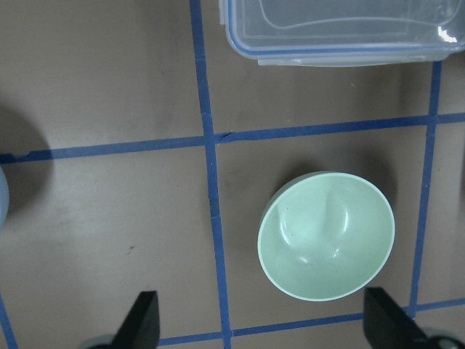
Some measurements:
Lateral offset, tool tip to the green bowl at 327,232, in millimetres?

90 mm to the right

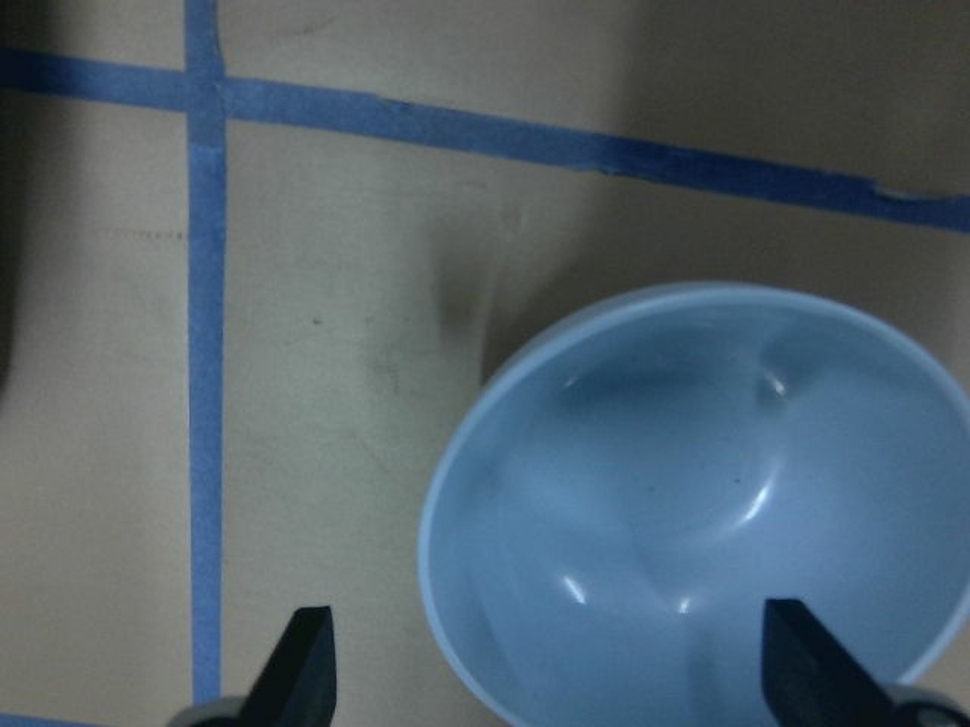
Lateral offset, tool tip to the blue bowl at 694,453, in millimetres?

48 mm to the right

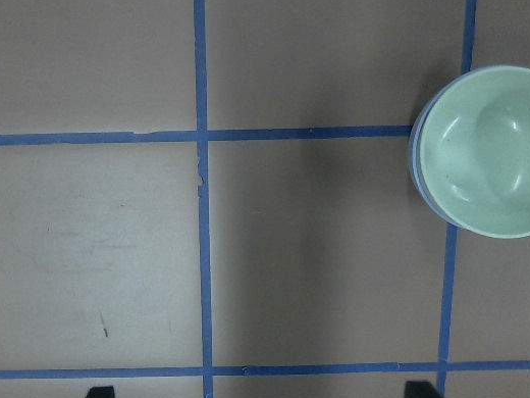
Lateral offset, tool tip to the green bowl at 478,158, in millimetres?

220 mm to the right

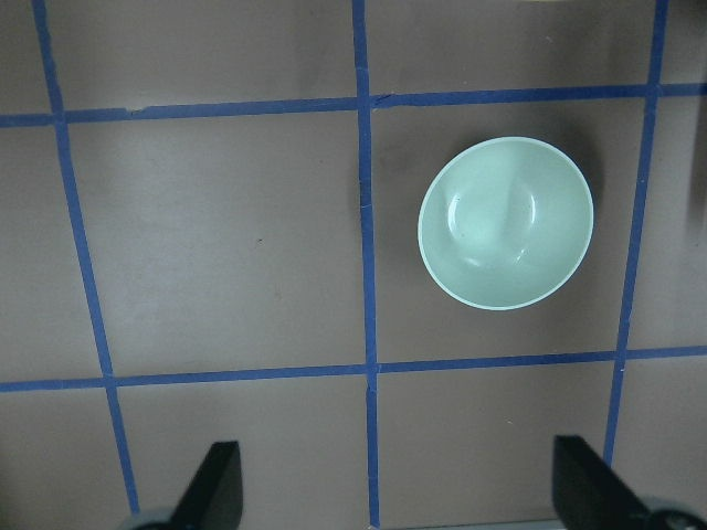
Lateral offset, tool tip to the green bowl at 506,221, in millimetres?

115 mm to the right

